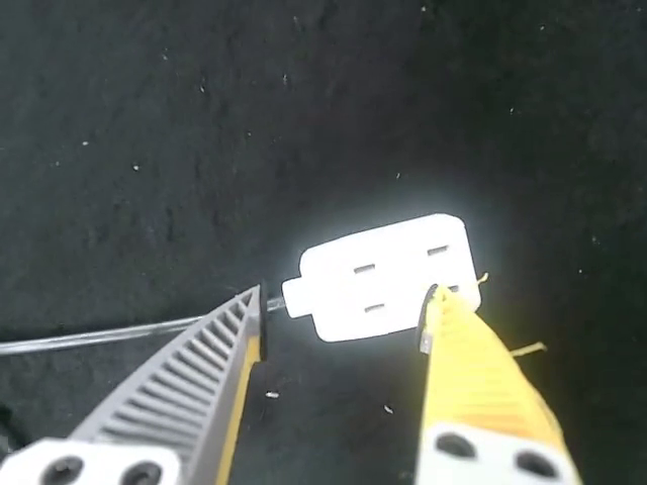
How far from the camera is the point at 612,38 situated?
147 mm

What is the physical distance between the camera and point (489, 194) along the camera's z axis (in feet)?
0.493

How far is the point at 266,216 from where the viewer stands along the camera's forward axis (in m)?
0.151

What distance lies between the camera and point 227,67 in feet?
0.487

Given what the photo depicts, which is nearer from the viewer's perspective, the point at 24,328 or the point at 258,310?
the point at 258,310

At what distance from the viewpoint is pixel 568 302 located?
152 mm

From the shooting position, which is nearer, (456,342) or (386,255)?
(456,342)

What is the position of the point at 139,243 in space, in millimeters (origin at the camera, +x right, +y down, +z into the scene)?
(-57, 2, 152)

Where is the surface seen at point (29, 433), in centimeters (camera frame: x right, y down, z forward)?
(-9.6, 6.7, 15.7)

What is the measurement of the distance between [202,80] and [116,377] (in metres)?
0.102

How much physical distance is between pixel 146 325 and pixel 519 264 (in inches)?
4.92

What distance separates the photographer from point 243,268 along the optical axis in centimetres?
15.2

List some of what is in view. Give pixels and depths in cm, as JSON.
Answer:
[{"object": "white outlet socket", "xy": [376, 278], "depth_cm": 13.9}]

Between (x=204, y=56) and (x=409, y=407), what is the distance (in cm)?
13.4

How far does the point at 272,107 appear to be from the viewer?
149 millimetres

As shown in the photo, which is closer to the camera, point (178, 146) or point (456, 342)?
point (456, 342)

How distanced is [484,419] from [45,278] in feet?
0.457

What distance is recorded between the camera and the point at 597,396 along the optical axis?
6.08 inches
